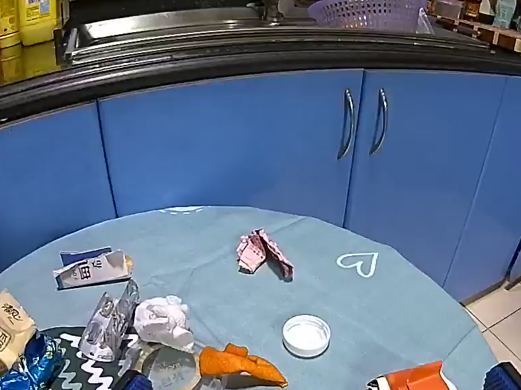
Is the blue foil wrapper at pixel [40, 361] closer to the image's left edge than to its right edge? yes
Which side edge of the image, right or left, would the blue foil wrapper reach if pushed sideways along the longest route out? right
